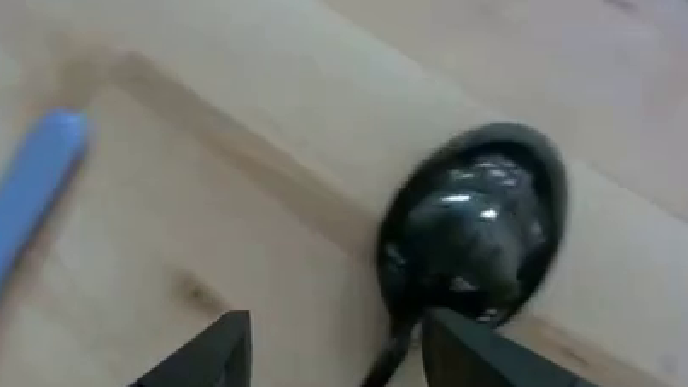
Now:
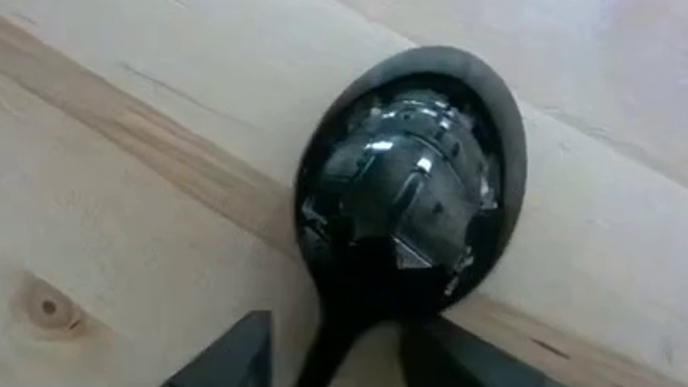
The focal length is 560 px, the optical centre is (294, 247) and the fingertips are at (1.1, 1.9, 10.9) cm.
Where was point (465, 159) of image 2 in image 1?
[523, 207]
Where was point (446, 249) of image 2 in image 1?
[501, 282]
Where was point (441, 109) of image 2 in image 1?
[509, 170]
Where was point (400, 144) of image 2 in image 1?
[472, 199]
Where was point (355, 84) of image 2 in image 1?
[443, 150]
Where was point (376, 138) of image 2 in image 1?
[453, 194]
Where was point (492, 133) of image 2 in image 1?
[546, 185]
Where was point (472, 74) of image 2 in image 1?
[535, 143]
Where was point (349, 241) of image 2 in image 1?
[423, 277]
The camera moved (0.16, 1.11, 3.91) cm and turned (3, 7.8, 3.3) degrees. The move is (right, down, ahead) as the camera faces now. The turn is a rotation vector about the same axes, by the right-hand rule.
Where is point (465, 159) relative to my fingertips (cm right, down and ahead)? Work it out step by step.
In image 1: (523, 207)
Lens distortion: small
With the camera's turn undone = (523, 207) rotated by (-3, -7.8, -3.3) degrees = (436, 227)
Shift in y = 227 - 159 = 68 px
Pixels from centre = 227 - 247 = -20 px
Depth = (focal length * move down - pixels from centre * move ahead) / shift = (560 * 1.11 - (-20) * 3.91) / 68 = (621.6 - (-78.2)) / 68 = 699.8 / 68 = 10.3 cm
Right of the camera = (x - centre x) * depth / focal length = (465 - 294) * 10.3 / 560 = 3.1 cm
Down from the camera = (y - centre y) * depth / focal length = (159 - 247) * 10.3 / 560 = -1.6 cm
Offset = (right, down, depth) - fingertips = (3.1, -1.6, 10.3) - (1.1, 1.9, 10.9) = (2.0, -3.5, -0.6) cm
If I closed now, would that point be between the fingertips? no
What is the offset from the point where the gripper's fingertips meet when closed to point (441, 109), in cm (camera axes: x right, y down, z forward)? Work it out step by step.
In image 1: (509, 170)
Lens distortion: small
With the camera's turn undone = (509, 170) rotated by (-3, -7.8, -3.3) degrees = (421, 193)
Shift in y = 193 - 109 = 84 px
Pixels from centre = 193 - 247 = -54 px
Depth = (focal length * move down - pixels from centre * move ahead) / shift = (560 * 1.11 - (-54) * 3.91) / 84 = (621.6 - (-211.14)) / 84 = 832.74 / 84 = 9.9 cm
Right of the camera = (x - centre x) * depth / focal length = (441 - 294) * 9.9 / 560 = 2.6 cm
Down from the camera = (y - centre y) * depth / focal length = (109 - 247) * 9.9 / 560 = -2.4 cm
Offset = (right, down, depth) - fingertips = (2.6, -2.4, 9.9) - (1.1, 1.9, 10.9) = (1.5, -4.3, -1.0) cm
If I closed now, would that point be between the fingertips? no
